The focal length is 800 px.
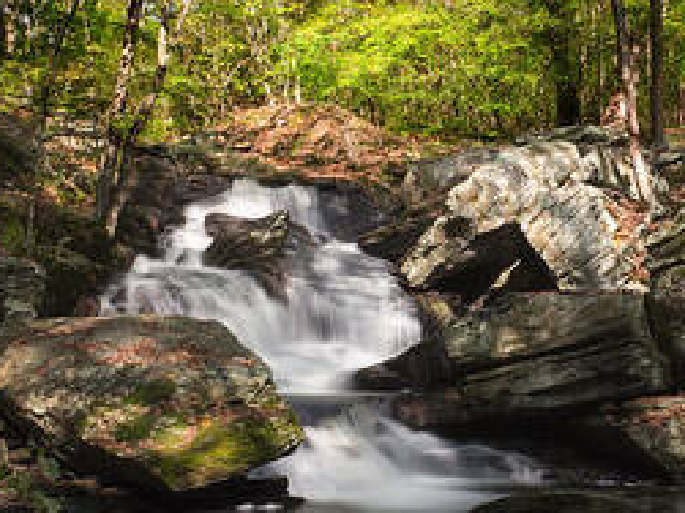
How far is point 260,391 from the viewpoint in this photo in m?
10.1

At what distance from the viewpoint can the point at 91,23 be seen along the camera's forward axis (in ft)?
56.7

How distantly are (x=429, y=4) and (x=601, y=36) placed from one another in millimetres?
5925

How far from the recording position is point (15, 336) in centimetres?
1071

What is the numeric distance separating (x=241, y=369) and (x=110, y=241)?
6004mm

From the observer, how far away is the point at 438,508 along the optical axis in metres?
10.5

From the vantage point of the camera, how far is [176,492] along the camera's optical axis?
9.40m

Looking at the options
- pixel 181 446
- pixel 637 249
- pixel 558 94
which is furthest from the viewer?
pixel 558 94

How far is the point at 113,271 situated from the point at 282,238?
3.73 m

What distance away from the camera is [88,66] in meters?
20.8

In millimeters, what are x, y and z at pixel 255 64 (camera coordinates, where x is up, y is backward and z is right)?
(5968, -27280, -2547)

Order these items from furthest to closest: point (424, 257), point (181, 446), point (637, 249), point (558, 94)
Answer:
point (558, 94), point (424, 257), point (637, 249), point (181, 446)

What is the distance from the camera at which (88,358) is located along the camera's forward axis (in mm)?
10188

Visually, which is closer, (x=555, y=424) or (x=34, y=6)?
(x=555, y=424)

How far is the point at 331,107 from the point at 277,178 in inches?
184

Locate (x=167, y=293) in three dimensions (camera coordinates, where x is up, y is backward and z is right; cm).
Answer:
(-73, -1509, -301)

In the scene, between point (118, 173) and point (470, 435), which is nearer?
point (470, 435)

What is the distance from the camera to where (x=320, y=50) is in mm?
22057

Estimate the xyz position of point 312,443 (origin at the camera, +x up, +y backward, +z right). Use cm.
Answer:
(-281, -1200, -41)

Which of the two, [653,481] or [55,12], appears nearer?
[653,481]

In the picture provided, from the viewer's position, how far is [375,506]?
423 inches

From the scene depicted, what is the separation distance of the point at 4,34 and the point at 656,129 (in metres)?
14.5

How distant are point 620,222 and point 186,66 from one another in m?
14.4
